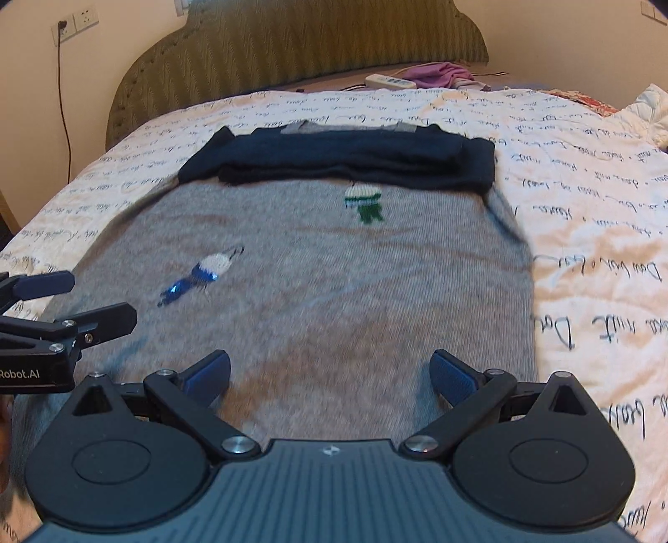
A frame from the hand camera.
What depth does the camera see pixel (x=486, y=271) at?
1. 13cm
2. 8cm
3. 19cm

3. 19cm

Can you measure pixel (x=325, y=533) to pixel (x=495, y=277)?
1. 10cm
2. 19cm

2. 19cm

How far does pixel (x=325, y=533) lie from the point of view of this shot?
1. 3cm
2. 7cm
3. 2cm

1. 3cm

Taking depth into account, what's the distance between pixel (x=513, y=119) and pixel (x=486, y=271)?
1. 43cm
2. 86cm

1. 43cm

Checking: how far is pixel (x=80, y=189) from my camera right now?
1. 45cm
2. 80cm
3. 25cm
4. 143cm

1. 45cm

